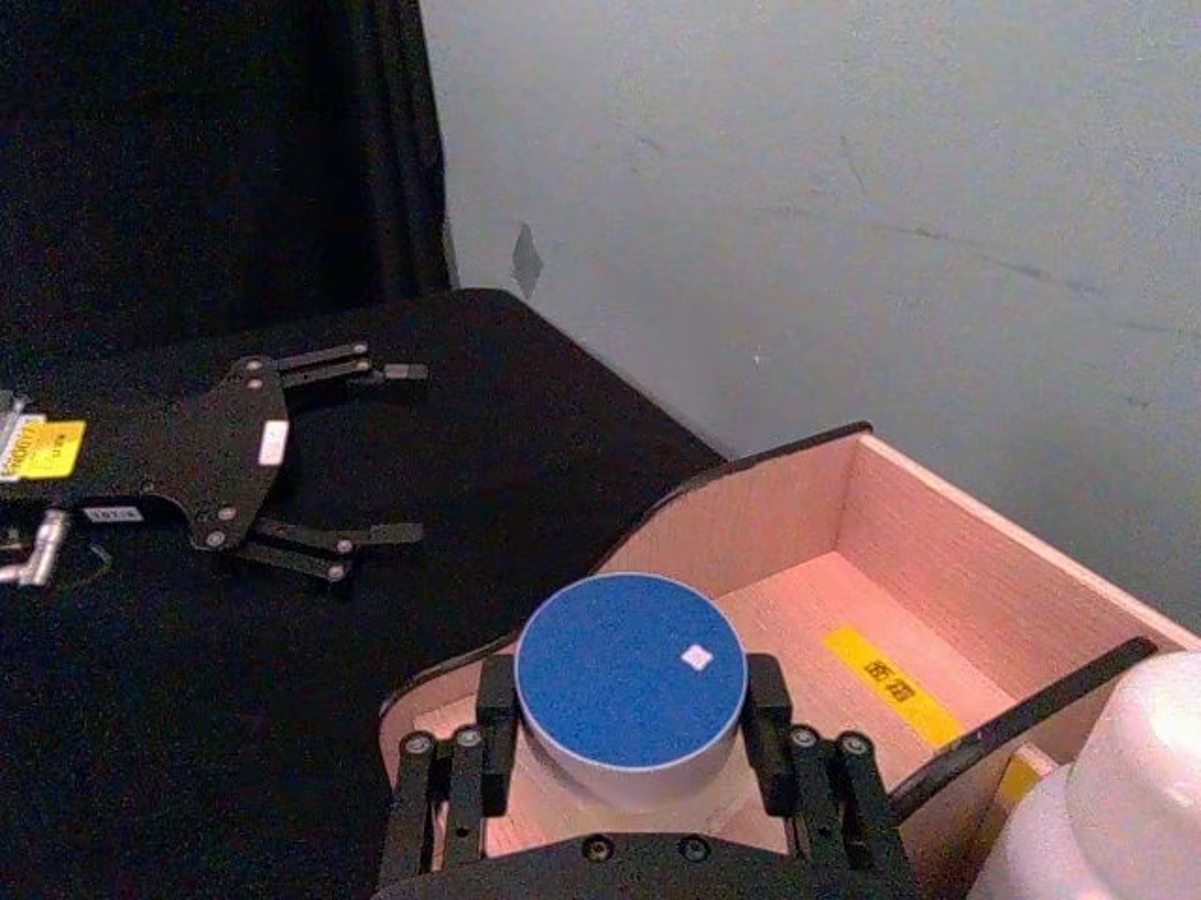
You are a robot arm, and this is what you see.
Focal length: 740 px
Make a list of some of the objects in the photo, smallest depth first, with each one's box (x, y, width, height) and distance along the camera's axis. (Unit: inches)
- white plastic bottle: [970, 652, 231, 248]; 4.0 in
- wooden box: [381, 426, 820, 470]; 11.1 in
- black curtain: [0, 0, 447, 386]; 28.8 in

